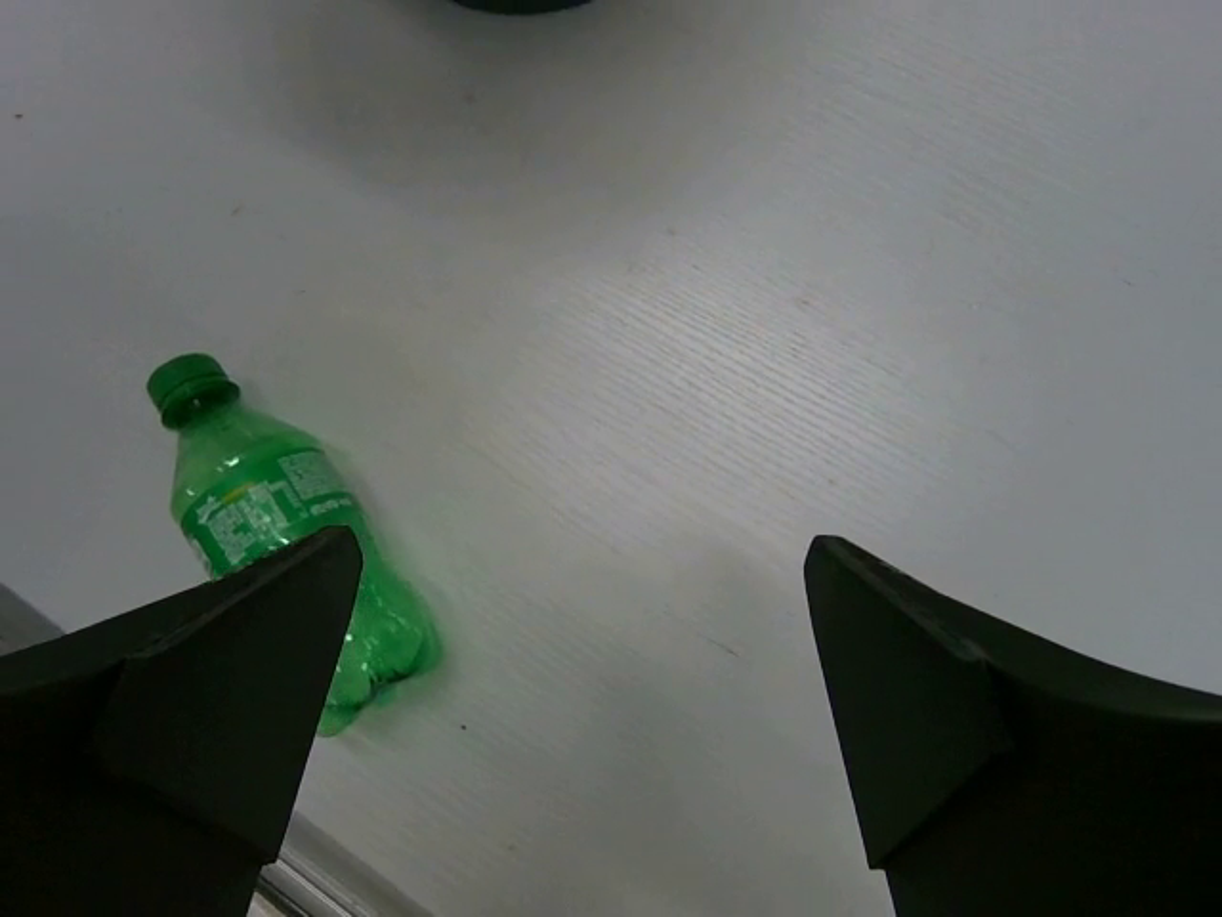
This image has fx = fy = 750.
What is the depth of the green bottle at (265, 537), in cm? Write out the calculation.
Actual size: about 5.7 cm
Edge pixels: (211, 574), (344, 485)
Size in the image = sqrt((344 - 211)^2 + (574 - 485)^2) = 160 px
Distance = focal length * actual size / size in the image = 750 * 5.7 / 160 = 26.7 cm
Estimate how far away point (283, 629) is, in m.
0.12
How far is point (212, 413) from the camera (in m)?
0.30
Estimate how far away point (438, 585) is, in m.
0.32
